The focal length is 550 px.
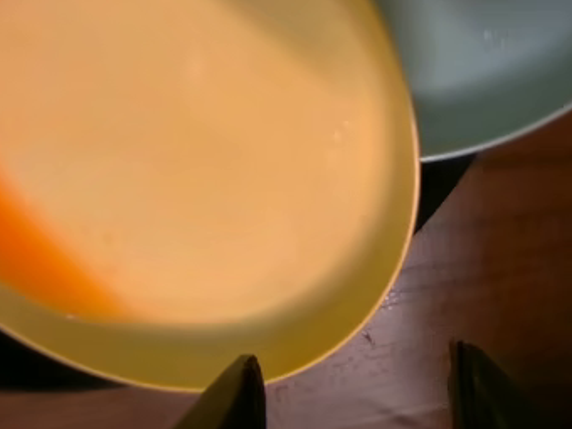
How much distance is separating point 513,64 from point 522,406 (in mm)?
124

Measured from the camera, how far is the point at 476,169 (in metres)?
0.197

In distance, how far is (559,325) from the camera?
0.741ft

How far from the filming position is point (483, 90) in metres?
0.163

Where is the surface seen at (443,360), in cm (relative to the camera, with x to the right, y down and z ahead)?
(7.0, 6.5, 23.8)

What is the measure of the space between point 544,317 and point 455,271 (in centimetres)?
4.7

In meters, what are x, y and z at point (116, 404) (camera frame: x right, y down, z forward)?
(-0.075, 0.085, 0.257)

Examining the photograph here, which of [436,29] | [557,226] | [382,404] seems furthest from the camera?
[382,404]

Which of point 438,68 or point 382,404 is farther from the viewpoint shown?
point 382,404

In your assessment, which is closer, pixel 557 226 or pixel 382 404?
pixel 557 226

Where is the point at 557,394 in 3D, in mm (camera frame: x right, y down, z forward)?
(126, 83, 243)

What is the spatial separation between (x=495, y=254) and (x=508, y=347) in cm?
4.9

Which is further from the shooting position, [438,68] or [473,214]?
[473,214]

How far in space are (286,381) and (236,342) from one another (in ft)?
0.256

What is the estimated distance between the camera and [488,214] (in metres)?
0.204

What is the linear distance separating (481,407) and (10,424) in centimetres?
25.5

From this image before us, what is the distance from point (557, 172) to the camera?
19.5 cm

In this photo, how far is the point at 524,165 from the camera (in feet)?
0.639

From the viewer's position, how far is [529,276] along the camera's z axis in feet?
0.707

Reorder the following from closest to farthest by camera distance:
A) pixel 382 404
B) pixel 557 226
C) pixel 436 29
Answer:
1. pixel 436 29
2. pixel 557 226
3. pixel 382 404

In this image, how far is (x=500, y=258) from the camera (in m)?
0.213

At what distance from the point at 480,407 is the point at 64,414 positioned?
0.236 meters

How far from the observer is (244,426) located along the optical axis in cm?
8.1
